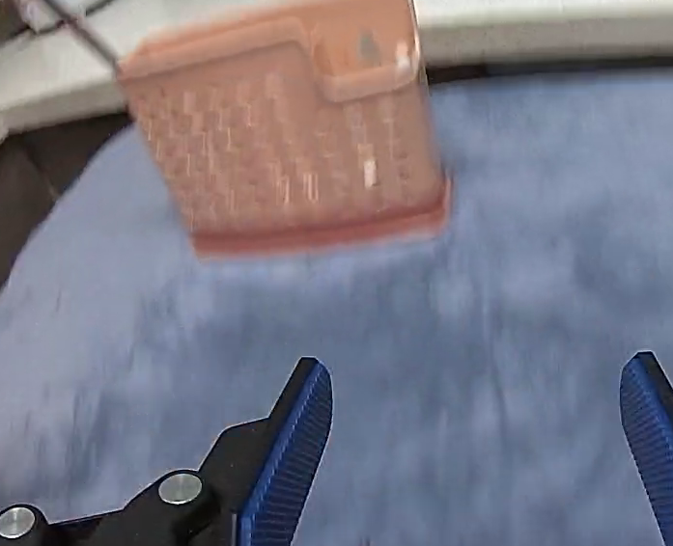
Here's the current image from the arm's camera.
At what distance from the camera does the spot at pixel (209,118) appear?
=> 34.1cm.
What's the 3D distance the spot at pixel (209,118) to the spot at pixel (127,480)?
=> 21.1cm.
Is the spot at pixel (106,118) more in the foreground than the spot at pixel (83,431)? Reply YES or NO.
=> NO.
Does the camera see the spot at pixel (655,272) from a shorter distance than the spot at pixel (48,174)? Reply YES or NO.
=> YES.
